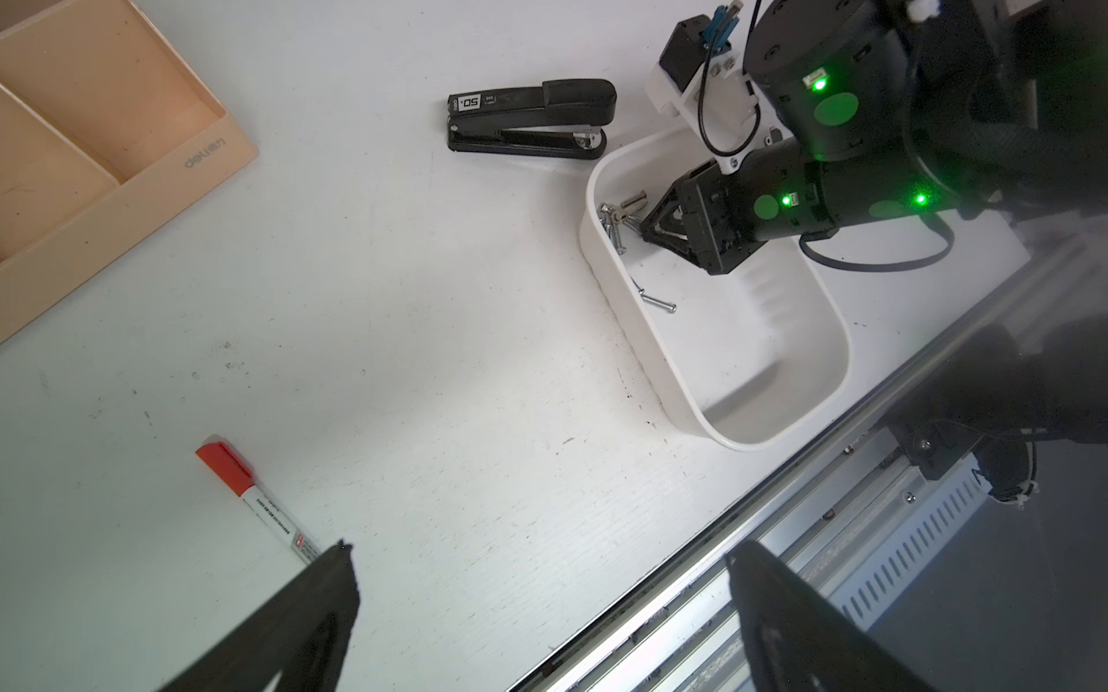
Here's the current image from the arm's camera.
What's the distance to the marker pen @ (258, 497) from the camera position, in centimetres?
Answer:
around 26.9 centimetres
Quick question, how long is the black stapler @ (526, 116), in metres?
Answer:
around 0.147 metres
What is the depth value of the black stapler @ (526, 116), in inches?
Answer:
around 13.4 inches
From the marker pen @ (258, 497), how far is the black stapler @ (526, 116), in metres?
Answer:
around 0.348 metres
